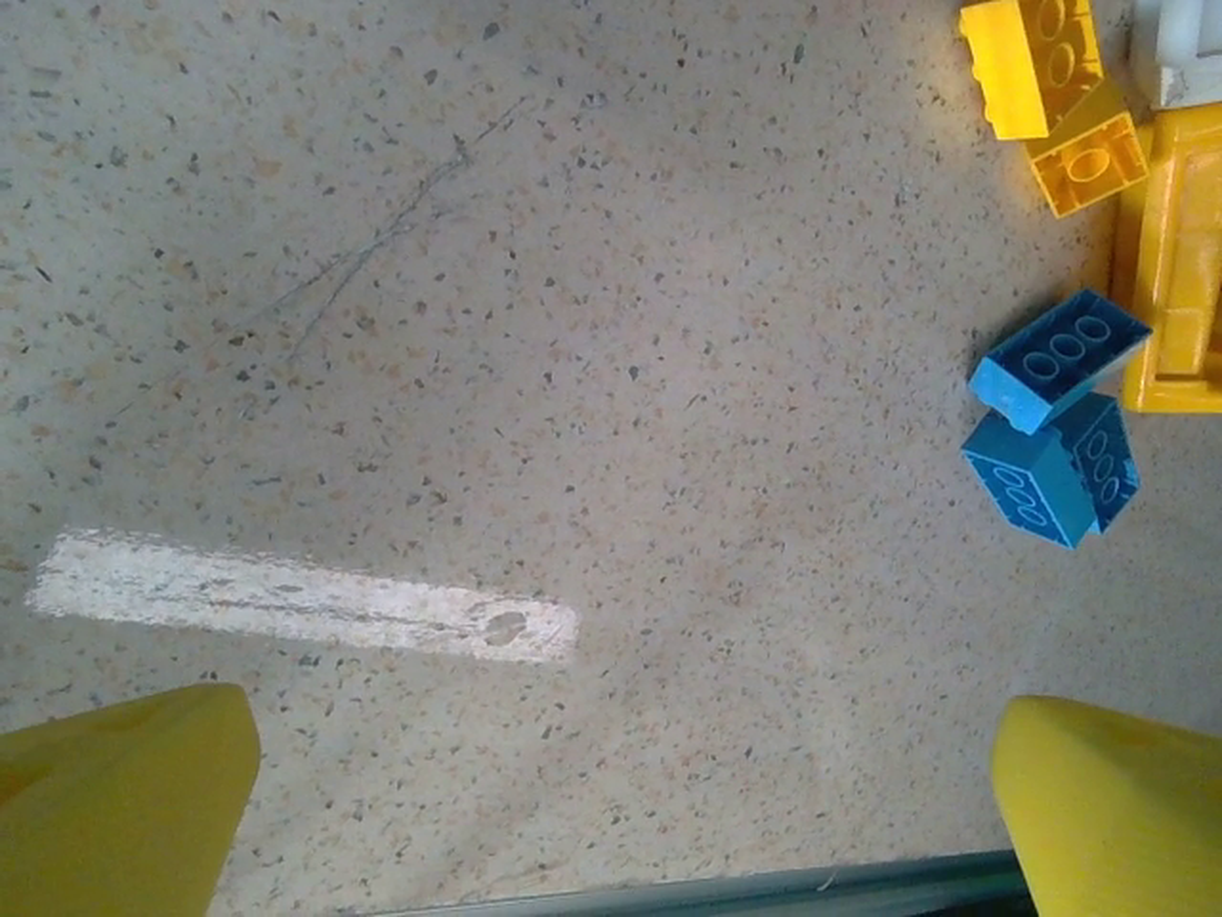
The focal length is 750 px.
Query: Could you estimate how far the yellow lego seen at (1037, 65) is from the camera (m)?
Result: I'd say 0.233 m.
Query: How wide does the hand have to open to take the blue lego seen at (1037, 373) (m)?
Result: Probably around 0.035 m.
